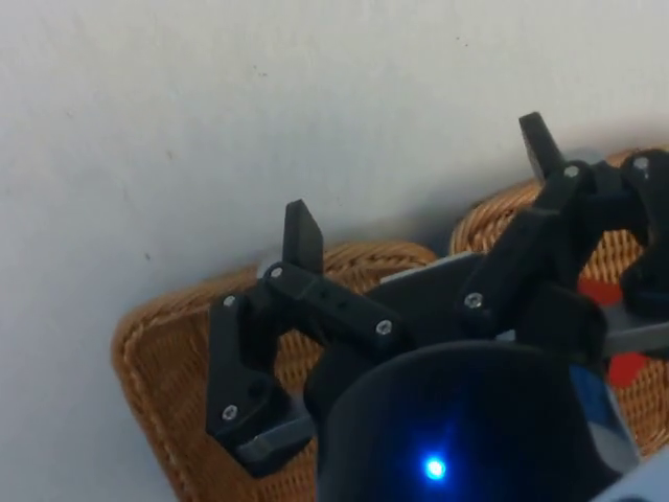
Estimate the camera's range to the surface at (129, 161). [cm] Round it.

about 38cm

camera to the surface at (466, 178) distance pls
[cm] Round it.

about 40cm

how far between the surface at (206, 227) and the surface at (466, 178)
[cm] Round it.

about 17cm

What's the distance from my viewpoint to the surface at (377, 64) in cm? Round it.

about 37cm

